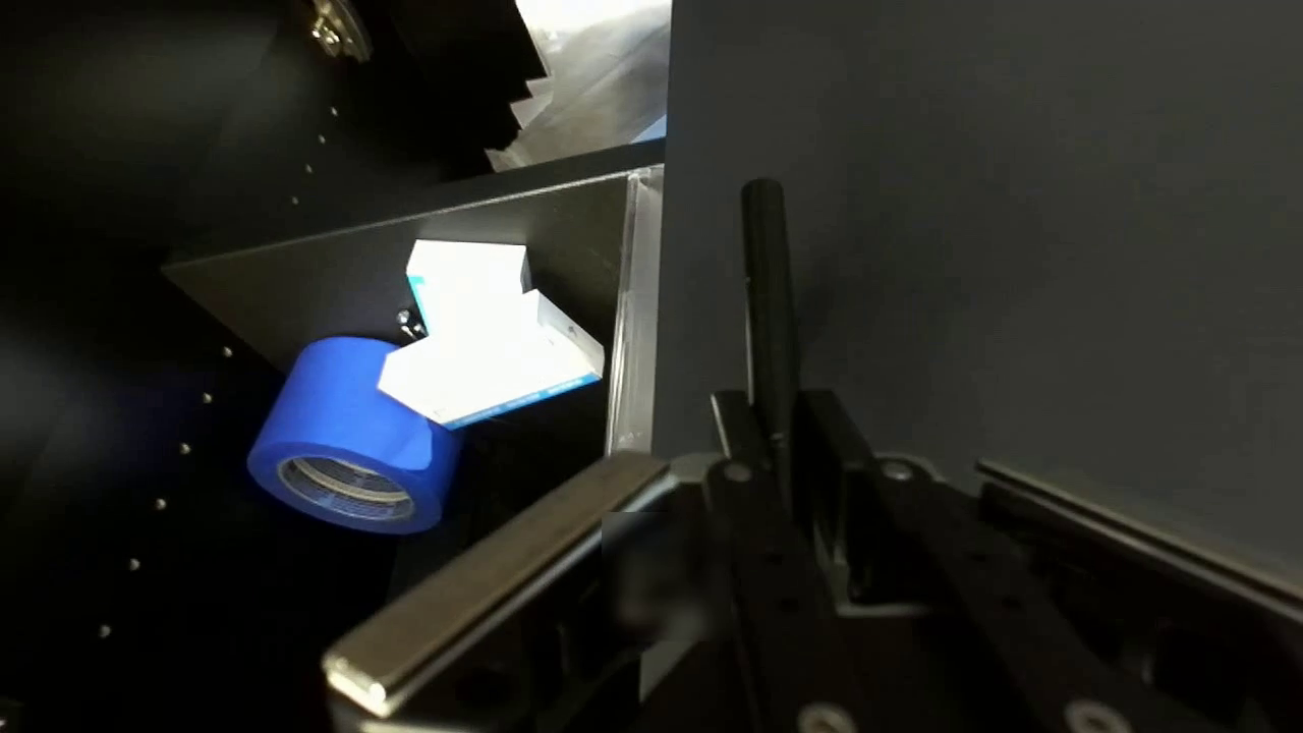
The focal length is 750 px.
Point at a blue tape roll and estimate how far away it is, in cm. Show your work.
Pixel: (350, 456)
Edges: (280, 394), (450, 479)
Apparent size = √((450 - 280)² + (479 - 394)²) = 190 px
Actual size ≈ 10.2 cm
Depth = focal length × actual size / apparent size = 750 × 10.2 / 190 = 40.3 cm
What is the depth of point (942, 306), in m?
0.203
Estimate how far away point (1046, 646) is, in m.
0.079
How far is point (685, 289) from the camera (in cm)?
22.5
